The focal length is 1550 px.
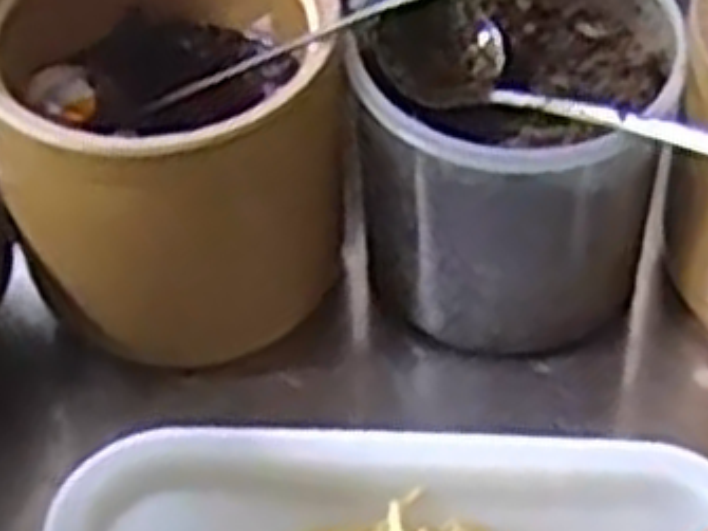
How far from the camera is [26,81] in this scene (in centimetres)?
75.5

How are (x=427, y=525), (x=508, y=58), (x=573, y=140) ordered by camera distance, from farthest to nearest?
(x=508, y=58) > (x=573, y=140) > (x=427, y=525)

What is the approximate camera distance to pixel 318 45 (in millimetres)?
668

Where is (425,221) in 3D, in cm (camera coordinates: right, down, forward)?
(3.3, -2.0, 71.1)

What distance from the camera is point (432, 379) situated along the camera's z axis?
30.88 inches

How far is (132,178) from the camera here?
633 millimetres

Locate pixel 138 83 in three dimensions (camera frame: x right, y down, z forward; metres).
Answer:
(-0.105, -0.089, 0.773)

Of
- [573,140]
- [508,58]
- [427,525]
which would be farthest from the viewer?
[508,58]

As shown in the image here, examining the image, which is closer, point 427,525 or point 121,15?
point 427,525

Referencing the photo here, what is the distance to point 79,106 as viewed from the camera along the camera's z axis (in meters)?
0.747

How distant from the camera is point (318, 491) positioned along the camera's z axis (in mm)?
596

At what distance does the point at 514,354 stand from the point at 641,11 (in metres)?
0.178

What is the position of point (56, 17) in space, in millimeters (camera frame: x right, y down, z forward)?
(-140, -117, 748)

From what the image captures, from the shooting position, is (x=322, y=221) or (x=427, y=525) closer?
(x=427, y=525)

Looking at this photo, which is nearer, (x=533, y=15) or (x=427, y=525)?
(x=427, y=525)

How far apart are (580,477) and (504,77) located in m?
0.232

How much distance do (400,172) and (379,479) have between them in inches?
6.36

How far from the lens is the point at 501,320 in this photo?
2.373 ft

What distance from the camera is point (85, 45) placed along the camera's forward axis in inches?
29.82

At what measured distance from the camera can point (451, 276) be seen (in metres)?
0.725

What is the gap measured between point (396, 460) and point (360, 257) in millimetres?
219

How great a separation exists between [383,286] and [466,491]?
0.202 m

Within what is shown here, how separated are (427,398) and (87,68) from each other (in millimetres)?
233
